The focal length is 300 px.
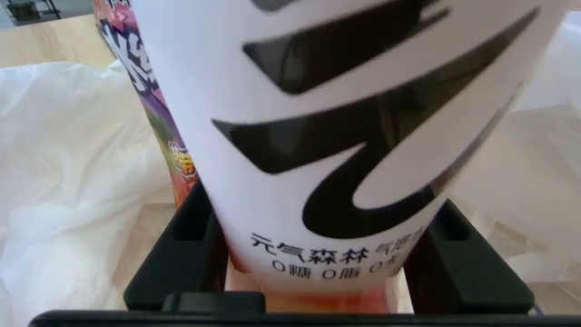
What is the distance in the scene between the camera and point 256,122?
0.046 meters

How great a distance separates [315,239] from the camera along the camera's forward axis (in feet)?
0.205

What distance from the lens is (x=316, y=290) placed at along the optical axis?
7.7 cm

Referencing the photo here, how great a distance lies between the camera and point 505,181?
160mm

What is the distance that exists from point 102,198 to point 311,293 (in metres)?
0.156

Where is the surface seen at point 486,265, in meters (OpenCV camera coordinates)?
(0.048, 0.025, 0.073)

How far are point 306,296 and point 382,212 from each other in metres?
0.037

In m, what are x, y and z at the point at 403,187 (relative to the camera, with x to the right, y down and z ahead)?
(0.021, 0.005, 0.054)

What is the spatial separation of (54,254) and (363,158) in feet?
0.583

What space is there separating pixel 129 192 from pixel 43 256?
0.176ft

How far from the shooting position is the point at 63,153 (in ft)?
0.537

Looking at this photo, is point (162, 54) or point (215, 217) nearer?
point (162, 54)

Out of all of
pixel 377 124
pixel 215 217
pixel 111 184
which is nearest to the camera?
pixel 377 124

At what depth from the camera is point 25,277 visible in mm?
149

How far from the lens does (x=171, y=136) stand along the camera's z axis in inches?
5.01

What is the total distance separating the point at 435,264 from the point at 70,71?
0.195 m

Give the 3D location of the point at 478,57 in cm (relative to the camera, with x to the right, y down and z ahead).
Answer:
(2.5, -1.4, 3.9)

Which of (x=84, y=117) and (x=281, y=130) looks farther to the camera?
(x=84, y=117)

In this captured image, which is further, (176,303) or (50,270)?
(50,270)

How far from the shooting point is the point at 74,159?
169 mm

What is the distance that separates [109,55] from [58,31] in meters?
0.274

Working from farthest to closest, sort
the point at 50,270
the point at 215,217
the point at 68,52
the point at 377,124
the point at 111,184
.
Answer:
1. the point at 68,52
2. the point at 111,184
3. the point at 50,270
4. the point at 215,217
5. the point at 377,124

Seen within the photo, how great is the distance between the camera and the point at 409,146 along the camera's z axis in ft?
0.156
